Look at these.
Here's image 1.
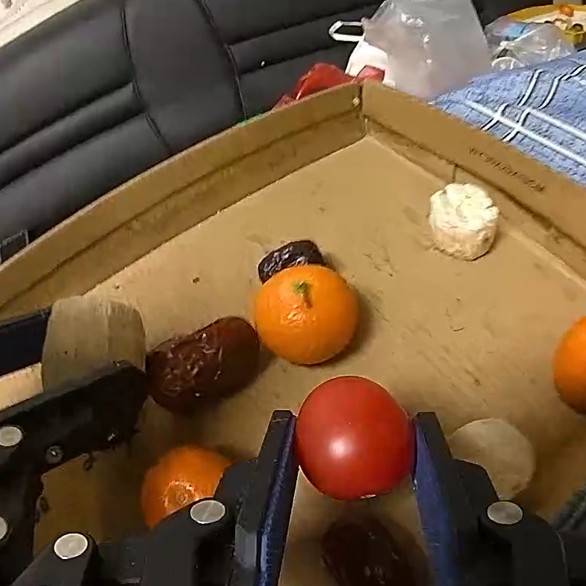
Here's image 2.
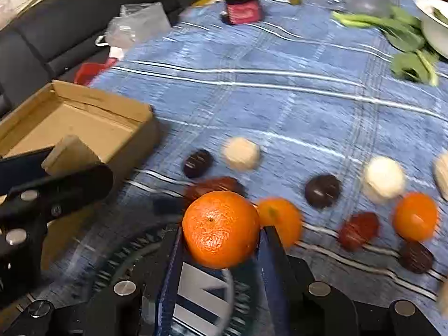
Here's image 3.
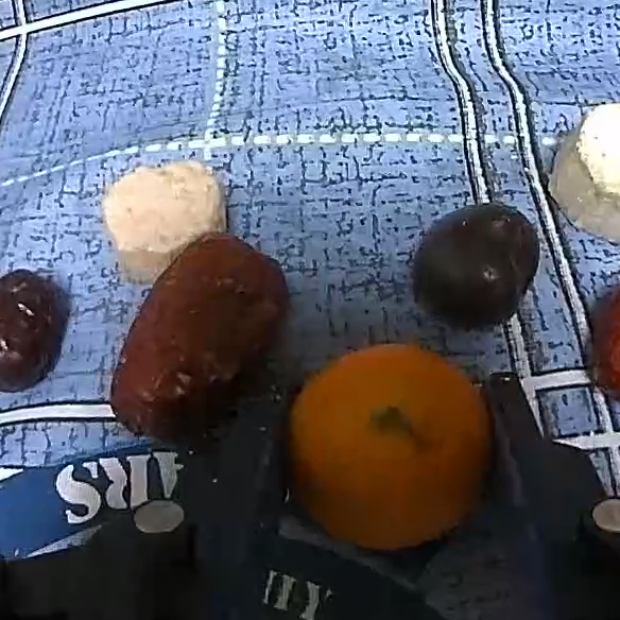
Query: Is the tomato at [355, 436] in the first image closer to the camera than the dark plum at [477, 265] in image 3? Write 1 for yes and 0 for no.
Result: 1
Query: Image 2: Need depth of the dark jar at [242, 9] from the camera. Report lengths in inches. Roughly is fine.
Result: 16
